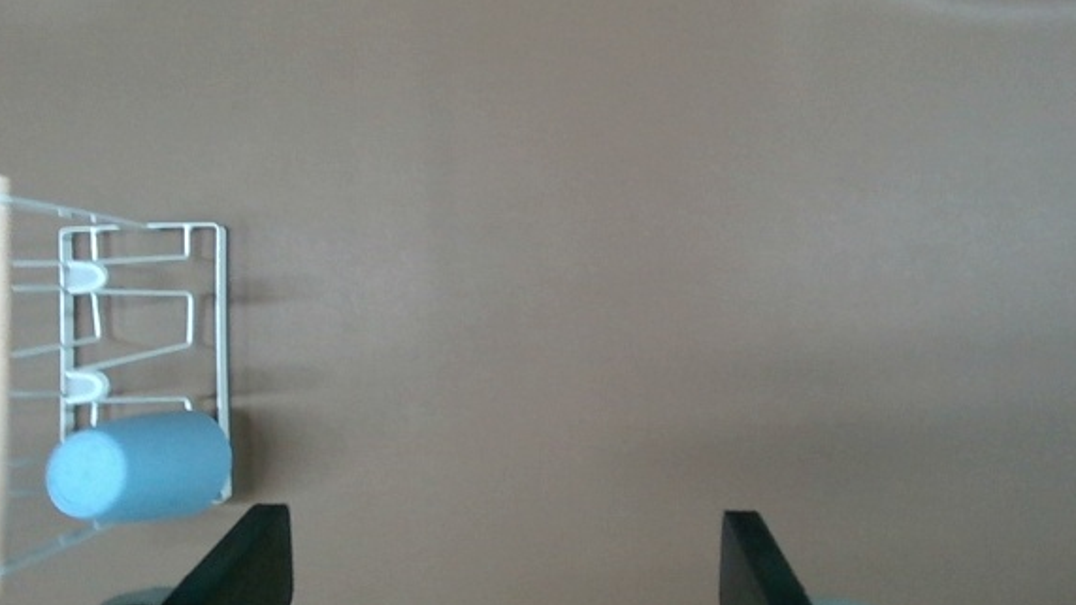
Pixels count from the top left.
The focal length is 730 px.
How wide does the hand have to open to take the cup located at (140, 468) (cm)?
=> 6.6 centimeters
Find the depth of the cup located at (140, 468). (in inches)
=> 17.7 inches
